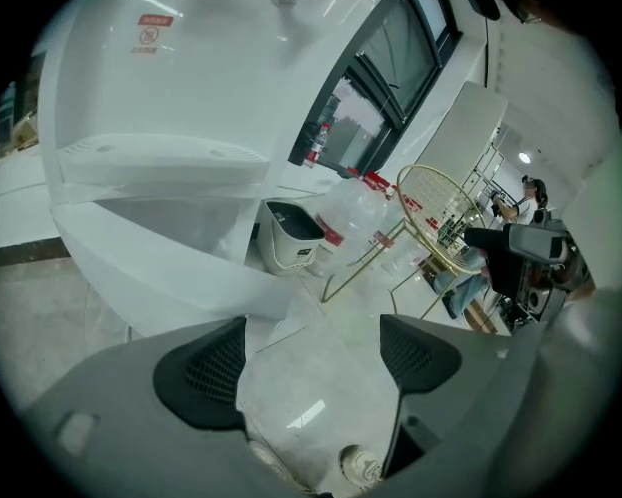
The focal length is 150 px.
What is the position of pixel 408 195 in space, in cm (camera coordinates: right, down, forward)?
(86.5, -47.4, 115.8)

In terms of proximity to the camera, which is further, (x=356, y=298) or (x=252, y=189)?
(x=356, y=298)

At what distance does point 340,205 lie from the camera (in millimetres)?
571

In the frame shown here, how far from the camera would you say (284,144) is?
0.171m

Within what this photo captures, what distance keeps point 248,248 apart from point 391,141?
1522 millimetres

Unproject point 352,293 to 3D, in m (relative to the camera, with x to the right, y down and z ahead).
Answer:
(0.215, 0.232, 0.752)

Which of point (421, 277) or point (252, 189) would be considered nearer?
point (252, 189)

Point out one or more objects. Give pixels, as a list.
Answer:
- clear water jug (354,218)
- small white bin (288,233)
- gold wire chair (429,213)
- cabinet door (179,277)
- water dispenser (158,113)

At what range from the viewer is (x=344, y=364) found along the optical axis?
458 mm

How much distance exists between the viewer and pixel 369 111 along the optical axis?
2.938 ft

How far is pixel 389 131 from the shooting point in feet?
3.625

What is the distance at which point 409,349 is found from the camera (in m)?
0.059

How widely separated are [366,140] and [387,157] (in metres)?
0.258

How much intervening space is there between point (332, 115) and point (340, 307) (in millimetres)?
1172

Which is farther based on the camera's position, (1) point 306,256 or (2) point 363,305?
(2) point 363,305

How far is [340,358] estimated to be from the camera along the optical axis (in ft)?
1.542

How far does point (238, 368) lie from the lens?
75 millimetres

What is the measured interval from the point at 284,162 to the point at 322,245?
1.567 ft
